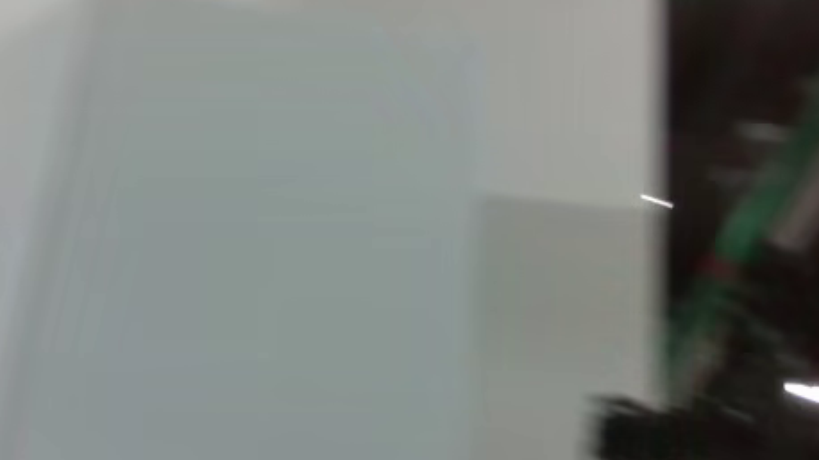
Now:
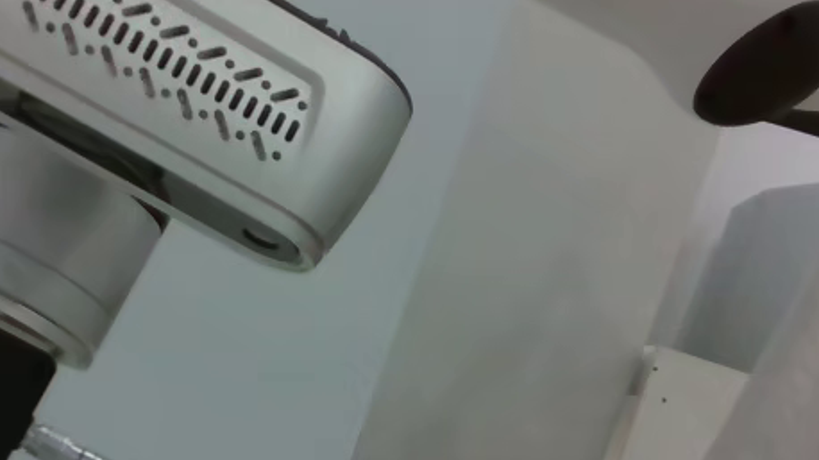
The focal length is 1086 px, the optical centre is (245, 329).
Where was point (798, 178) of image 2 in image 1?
out of view
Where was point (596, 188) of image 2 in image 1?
out of view
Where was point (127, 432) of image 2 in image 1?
out of view
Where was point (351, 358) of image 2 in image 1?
out of view
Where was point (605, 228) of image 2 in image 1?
out of view
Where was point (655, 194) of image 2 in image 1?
out of view
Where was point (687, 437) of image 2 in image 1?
out of view
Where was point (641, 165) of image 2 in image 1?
out of view
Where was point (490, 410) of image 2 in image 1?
out of view
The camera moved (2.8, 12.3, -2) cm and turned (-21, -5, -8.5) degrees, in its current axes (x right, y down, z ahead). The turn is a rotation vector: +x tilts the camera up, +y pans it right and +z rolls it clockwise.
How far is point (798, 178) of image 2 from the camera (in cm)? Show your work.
In image 1: out of view, so can't triangulate
Depth ≈ 347.4 cm
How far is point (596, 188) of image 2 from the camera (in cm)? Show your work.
In image 1: out of view, so can't triangulate
Depth ≈ 176.8 cm
